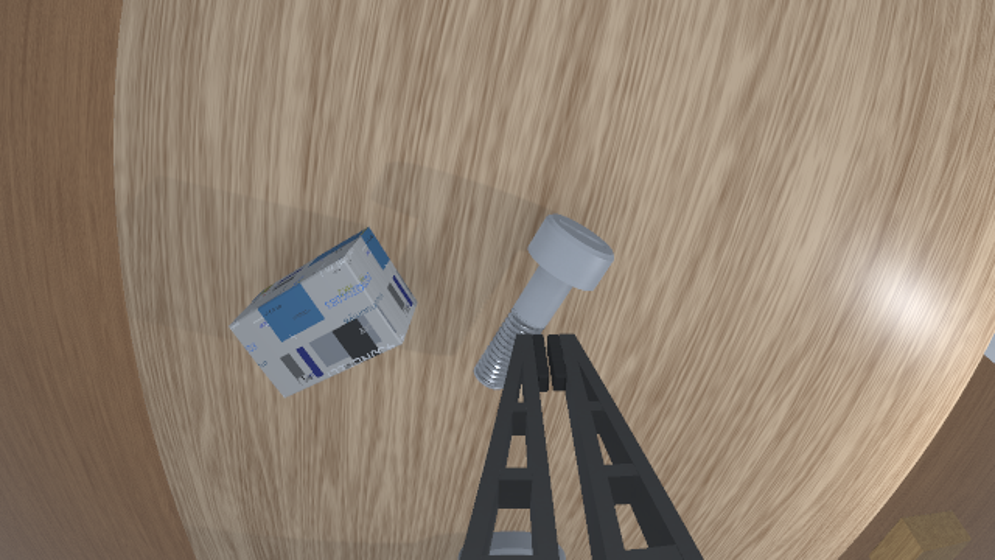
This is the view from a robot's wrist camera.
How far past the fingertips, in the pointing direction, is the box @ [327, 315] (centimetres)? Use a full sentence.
Moving straight along its axis, the tool tip reaches the level of the box @ [327, 315] after 10.2 cm.
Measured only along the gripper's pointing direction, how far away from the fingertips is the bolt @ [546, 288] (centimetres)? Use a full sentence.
Counting only the direction the gripper points, the bolt @ [546, 288] is ahead of the jaw tips by 11.7 cm.
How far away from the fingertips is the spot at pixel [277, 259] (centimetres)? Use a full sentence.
Measured from the fingertips, the spot at pixel [277, 259] is 20.4 cm away.
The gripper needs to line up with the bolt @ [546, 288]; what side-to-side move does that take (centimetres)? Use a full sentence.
The left-right offset of the bolt @ [546, 288] with respect to the end effector is 1.3 cm right.
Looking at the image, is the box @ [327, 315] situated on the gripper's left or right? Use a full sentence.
Compared with the jaws, the box @ [327, 315] is off to the left.
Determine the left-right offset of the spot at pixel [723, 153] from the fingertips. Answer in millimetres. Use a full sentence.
The TCP must translate sideways to align with the spot at pixel [723, 153], by 106 mm right.
